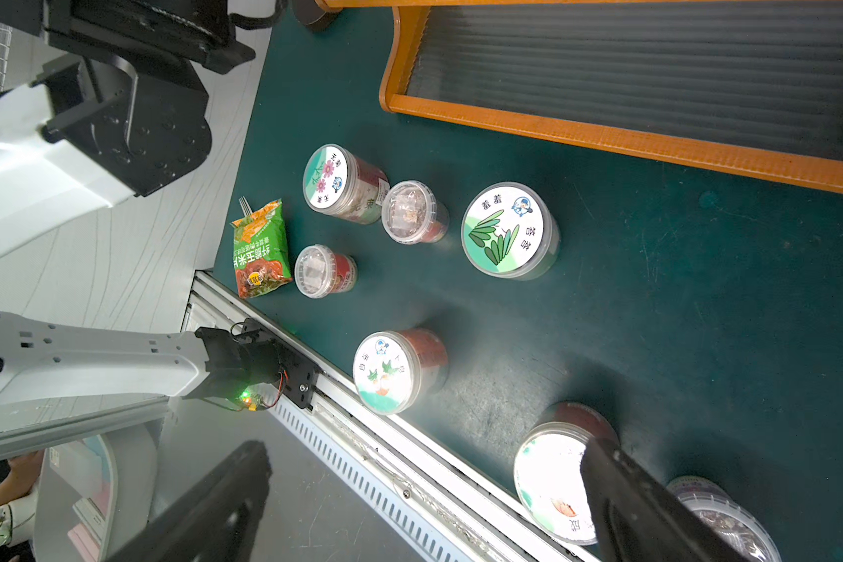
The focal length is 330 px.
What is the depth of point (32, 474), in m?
0.90
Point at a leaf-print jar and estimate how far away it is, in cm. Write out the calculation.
Location: (509, 226)
Edge pixels: (469, 259), (547, 210)
Apparent size = sqrt((547 - 469)**2 + (259 - 210)**2) = 92 px
Real size ~ 8.1 cm
Depth = focal length * real size / apparent size = 330 * 8.1 / 92 = 29.1 cm
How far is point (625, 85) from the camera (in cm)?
34.9
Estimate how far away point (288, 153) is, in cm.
61.4
